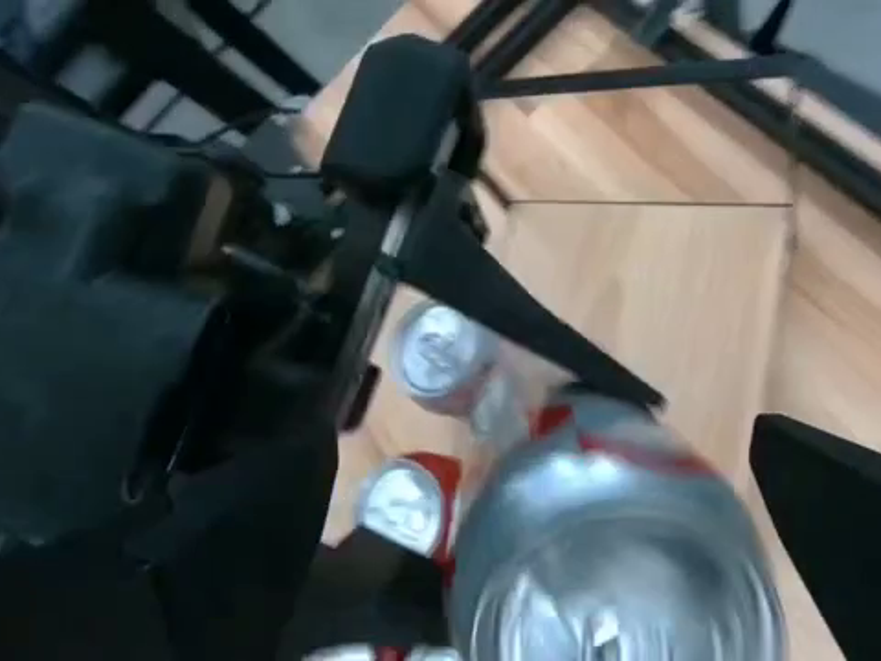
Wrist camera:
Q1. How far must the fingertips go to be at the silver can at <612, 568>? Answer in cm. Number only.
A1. 2.6

